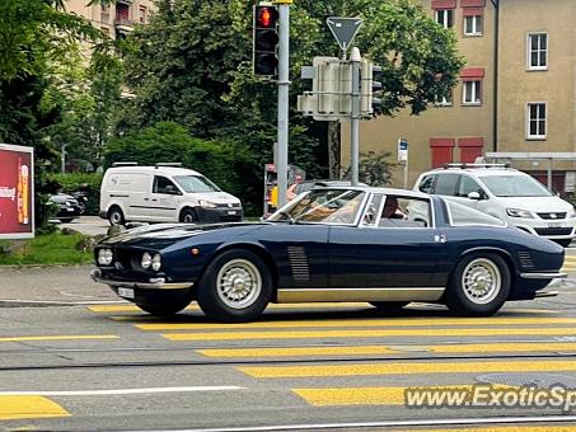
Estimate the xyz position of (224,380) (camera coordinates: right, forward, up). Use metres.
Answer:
(-0.46, 9.52, -1.19)

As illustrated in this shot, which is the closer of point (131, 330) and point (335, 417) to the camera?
point (335, 417)

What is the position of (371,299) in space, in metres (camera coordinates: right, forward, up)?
(0.90, 14.18, -0.90)

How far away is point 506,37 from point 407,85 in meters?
6.90

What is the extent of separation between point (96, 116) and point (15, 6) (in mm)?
54308

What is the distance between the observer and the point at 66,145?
71.5m

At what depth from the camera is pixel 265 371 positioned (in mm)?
10034

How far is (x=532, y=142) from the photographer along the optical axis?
199 feet

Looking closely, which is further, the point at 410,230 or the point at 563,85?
the point at 563,85

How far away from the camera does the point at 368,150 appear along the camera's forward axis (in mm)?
63861

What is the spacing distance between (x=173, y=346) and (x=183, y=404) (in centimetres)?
314

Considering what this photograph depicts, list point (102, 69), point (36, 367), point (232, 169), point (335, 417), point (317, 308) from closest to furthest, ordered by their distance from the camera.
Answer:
point (335, 417), point (36, 367), point (317, 308), point (102, 69), point (232, 169)

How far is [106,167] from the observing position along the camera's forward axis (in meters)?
52.0

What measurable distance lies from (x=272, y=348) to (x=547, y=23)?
51.0 metres

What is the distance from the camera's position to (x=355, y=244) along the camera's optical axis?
45.8 ft

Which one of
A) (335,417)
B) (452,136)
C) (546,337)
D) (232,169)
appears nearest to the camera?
(335,417)

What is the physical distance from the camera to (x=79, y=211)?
1978 inches

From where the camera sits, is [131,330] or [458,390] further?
[131,330]

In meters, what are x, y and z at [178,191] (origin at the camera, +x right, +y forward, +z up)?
(-3.23, 39.05, 0.73)

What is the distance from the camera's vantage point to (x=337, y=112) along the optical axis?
70.7 ft

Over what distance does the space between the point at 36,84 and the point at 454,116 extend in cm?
3629

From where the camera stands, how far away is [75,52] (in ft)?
88.1

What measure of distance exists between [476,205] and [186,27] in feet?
93.1
